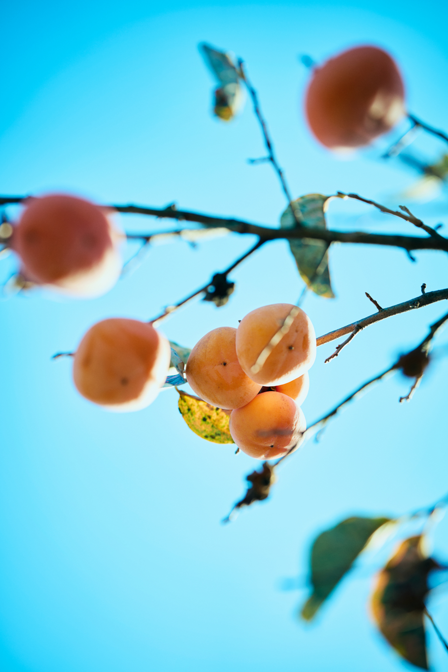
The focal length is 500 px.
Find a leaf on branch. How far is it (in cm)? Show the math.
Location: (405, 601)
Endpoints: (403, 657), (406, 539)
Apparent span = sqrt((406 - 403)^2 + (657 - 539)^2) = 118 px
Real span: about 6.8 cm
Depth = focal length * real span / apparent span = 500 * 6.8 / 118 = 28.8 cm
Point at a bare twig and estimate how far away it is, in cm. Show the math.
Location: (267, 137)
Endpoints: (239, 59), (298, 225)
Apparent span = sqrt((298 - 239)^2 + (225 - 59)^2) = 176 px
Real span: about 9.9 cm
Depth = focal length * real span / apparent span = 500 * 9.9 / 176 = 28.1 cm
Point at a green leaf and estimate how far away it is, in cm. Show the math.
Location: (308, 246)
Endpoints: (303, 196), (320, 296)
Apparent span = sqrt((320 - 303)^2 + (296 - 196)^2) = 101 px
Real span: about 8.3 cm
Depth = focal length * real span / apparent span = 500 * 8.3 / 101 = 41.1 cm
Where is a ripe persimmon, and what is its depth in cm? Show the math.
Location: (68, 245)
Endpoints: (22, 213), (116, 280)
Apparent span = sqrt((116 - 22)^2 + (280 - 213)^2) = 115 px
Real span: about 6.5 cm
Depth = focal length * real span / apparent span = 500 * 6.5 / 115 = 28.3 cm
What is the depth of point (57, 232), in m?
0.279
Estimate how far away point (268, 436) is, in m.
0.440
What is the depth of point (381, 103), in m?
0.294
